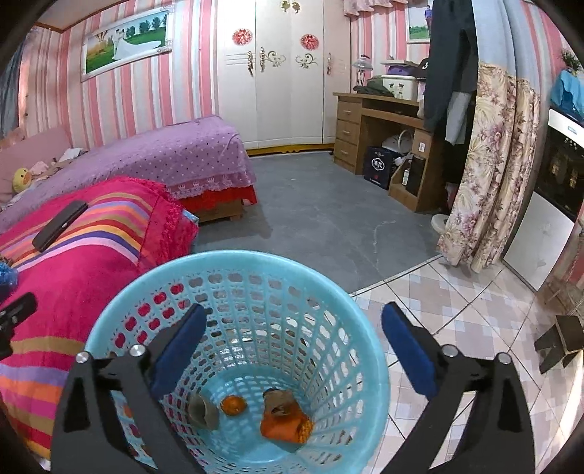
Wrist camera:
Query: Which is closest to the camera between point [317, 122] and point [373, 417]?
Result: point [373, 417]
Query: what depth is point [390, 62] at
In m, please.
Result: 1.37
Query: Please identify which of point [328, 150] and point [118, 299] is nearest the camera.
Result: point [118, 299]
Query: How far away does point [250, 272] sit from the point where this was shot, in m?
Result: 0.24
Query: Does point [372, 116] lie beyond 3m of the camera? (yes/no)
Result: no
